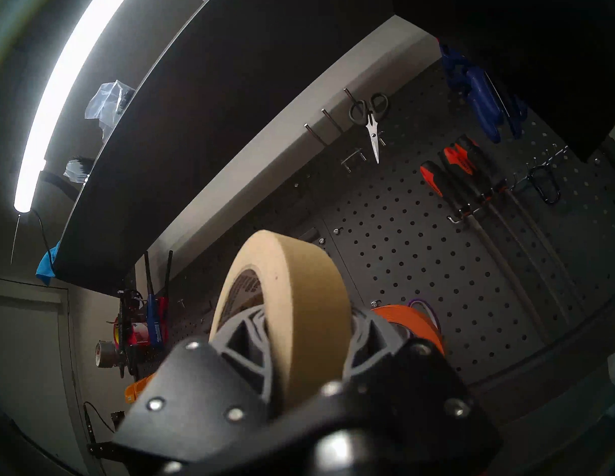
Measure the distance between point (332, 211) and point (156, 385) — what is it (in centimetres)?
44.8

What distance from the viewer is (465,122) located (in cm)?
37.5

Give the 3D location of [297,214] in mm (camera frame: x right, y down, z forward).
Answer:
(-22, -51, 536)

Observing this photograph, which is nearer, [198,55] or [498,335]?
[498,335]

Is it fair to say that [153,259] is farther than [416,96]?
Yes

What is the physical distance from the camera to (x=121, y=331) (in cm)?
62.0

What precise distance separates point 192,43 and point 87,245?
72.9 centimetres

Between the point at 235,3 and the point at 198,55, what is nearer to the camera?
the point at 235,3

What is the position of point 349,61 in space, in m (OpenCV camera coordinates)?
(0.127, -0.529, 0.677)

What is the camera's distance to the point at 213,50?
424 mm

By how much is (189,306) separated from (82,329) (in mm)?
1838

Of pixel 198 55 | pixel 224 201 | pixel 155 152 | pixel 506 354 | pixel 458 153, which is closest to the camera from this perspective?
pixel 506 354

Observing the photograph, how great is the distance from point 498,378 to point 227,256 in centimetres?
60.8

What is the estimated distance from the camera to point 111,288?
36.51 inches

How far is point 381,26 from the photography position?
2.081 feet

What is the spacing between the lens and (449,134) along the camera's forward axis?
15.29 inches

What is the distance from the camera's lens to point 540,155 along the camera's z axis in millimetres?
302

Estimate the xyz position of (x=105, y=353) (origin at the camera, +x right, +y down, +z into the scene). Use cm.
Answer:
(-66.8, 38.7, 69.7)

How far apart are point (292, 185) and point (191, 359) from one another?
0.514 metres

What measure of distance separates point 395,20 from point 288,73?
0.410m

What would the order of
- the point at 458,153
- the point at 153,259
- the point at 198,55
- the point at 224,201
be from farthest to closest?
1. the point at 153,259
2. the point at 224,201
3. the point at 198,55
4. the point at 458,153

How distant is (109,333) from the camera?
1308 mm

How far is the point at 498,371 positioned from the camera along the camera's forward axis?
11.53 inches
